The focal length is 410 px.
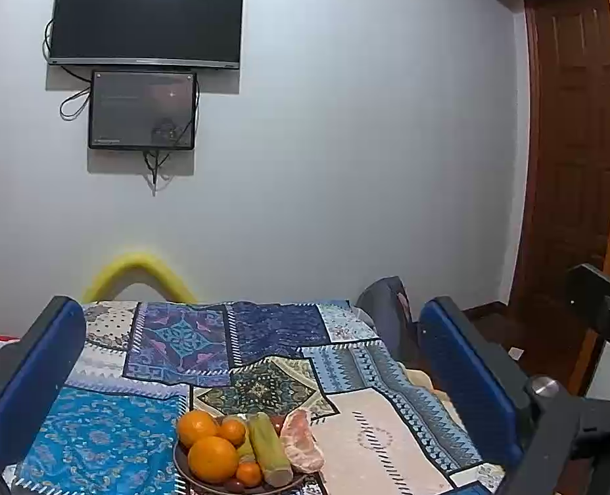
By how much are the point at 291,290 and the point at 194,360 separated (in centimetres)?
104.3

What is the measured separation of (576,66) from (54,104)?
2.495 m

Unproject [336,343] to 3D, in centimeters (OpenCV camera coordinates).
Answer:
(7.0, 20.4, 83.7)

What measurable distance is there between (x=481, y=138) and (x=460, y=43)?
1.727 feet

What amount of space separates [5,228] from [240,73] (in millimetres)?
1124

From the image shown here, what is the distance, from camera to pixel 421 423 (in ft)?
1.956

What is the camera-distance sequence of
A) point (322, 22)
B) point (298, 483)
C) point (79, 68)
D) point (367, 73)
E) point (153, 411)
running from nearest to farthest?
1. point (298, 483)
2. point (153, 411)
3. point (79, 68)
4. point (322, 22)
5. point (367, 73)

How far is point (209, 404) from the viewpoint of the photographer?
638mm

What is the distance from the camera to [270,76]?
1504mm

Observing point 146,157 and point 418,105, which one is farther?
point 418,105

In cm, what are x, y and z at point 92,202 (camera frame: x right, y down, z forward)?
(-79.8, -15.2, 136.8)

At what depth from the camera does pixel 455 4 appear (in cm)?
176.9

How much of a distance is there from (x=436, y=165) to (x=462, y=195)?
262 mm

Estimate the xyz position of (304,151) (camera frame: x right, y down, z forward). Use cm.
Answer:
(-0.1, -39.6, 163.9)

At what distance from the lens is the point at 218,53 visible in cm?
134.0

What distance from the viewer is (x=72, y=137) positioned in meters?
1.278

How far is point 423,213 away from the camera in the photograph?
1964 mm

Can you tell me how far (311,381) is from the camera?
734 millimetres

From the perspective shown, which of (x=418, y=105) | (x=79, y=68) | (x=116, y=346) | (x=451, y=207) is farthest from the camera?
(x=451, y=207)

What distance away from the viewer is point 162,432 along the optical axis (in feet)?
1.723

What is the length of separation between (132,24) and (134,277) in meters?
0.964

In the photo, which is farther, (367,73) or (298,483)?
(367,73)
